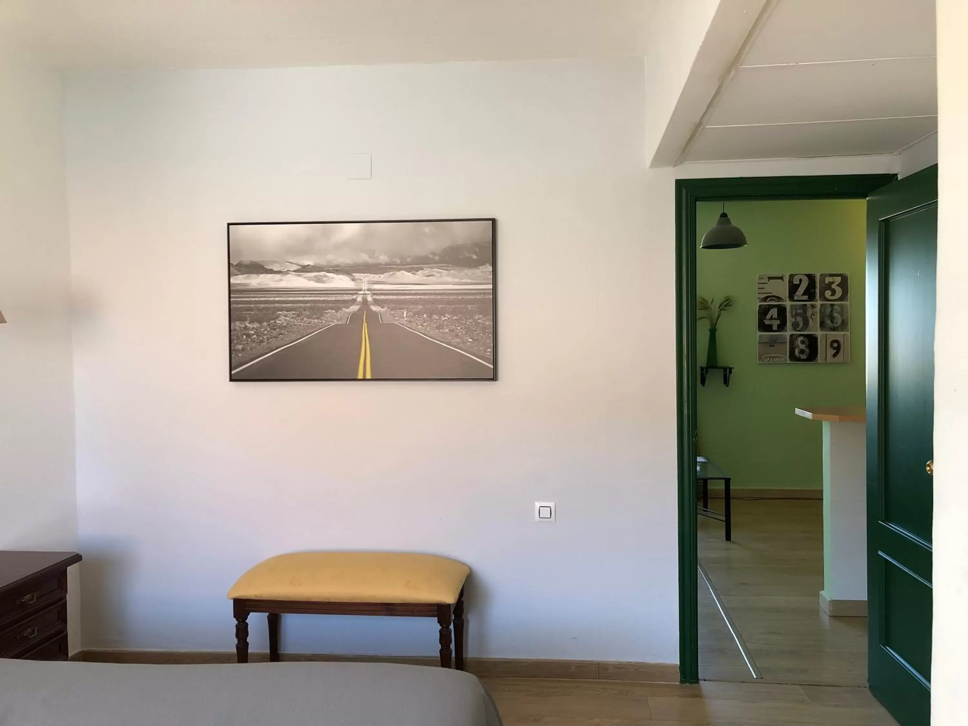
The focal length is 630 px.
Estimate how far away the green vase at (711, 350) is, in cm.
584.0
